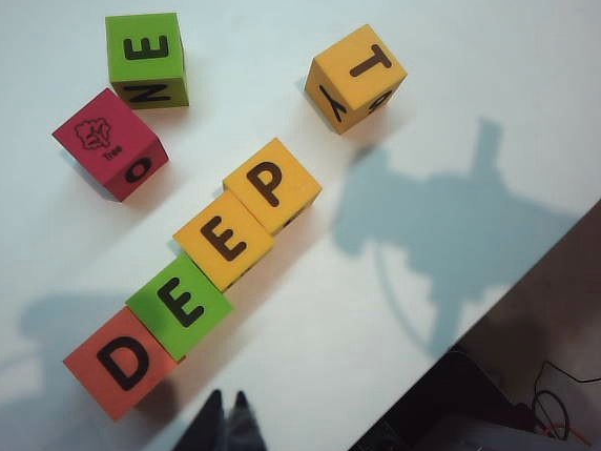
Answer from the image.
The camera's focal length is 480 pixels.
Prompt: Need depth of the green block at x=179, y=306 from the camera. Tell me briefly.
Response: I'd say 31.0 cm.

Prompt: Jaw opening for the yellow-orange block at x=270, y=183? Tell me briefly.
Response: Roughly 4.9 cm.

Prompt: How wide is the green block at x=179, y=306 where the fingers would close on it? Tell me briefly.
Response: About 4.8 cm, judging by the image.

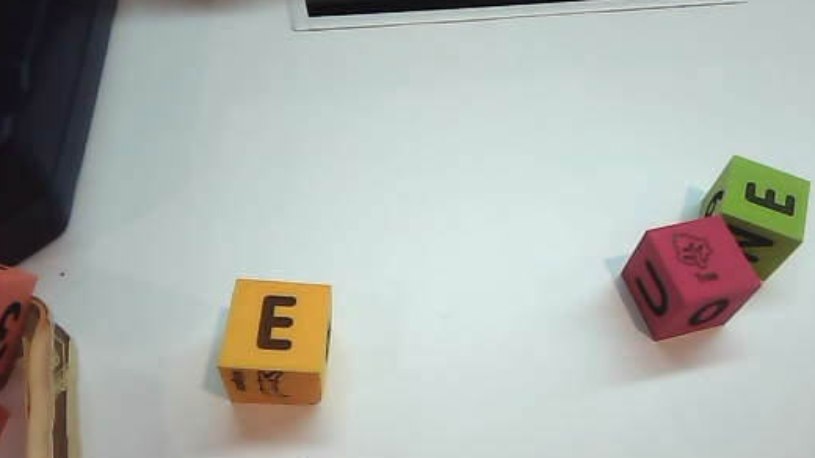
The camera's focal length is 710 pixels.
Prompt: Need depth of the cube at x=690, y=276 from the camera. Tell me briefly.
Response: I'd say 40.8 cm.

Prompt: Jaw opening for the cube at x=690, y=276? Tell me briefly.
Response: Roughly 6.8 cm.

Prompt: How wide is the E-topped yellow block at x=275, y=347 where the fingers would close on it? Tell me briefly.
Response: About 5.1 cm, judging by the image.

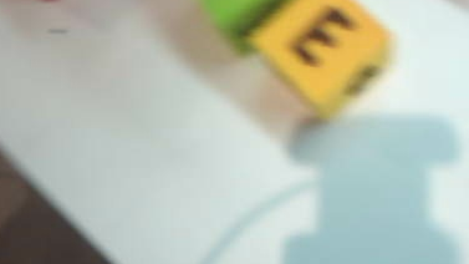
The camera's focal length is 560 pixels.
Prompt: Need depth of the yellow-orange block at x=322, y=41 from the camera. Tell me briefly.
Response: I'd say 27.3 cm.

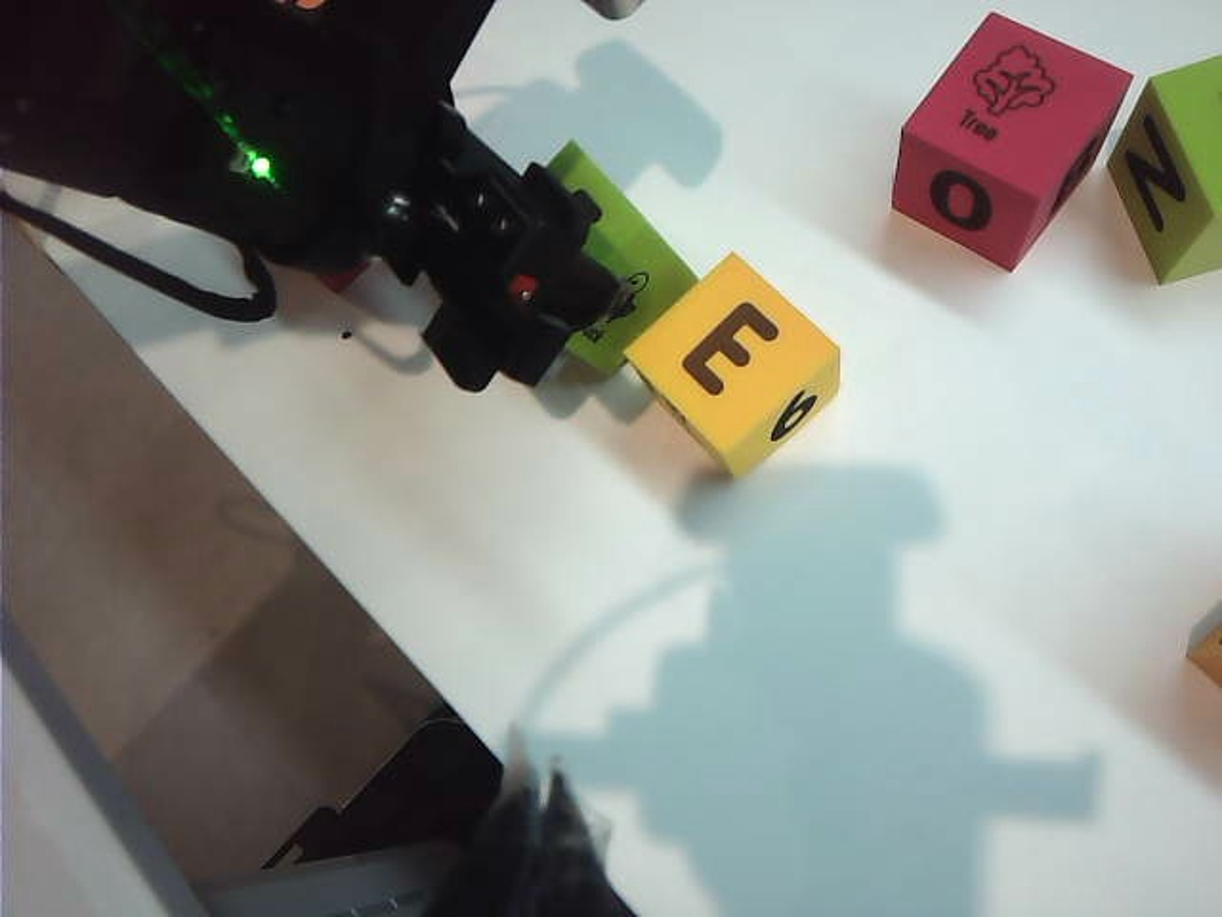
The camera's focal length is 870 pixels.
Prompt: Need depth of the lime green block at x=1165, y=167 from the camera. Tell me briefly.
Response: I'd say 27.6 cm.

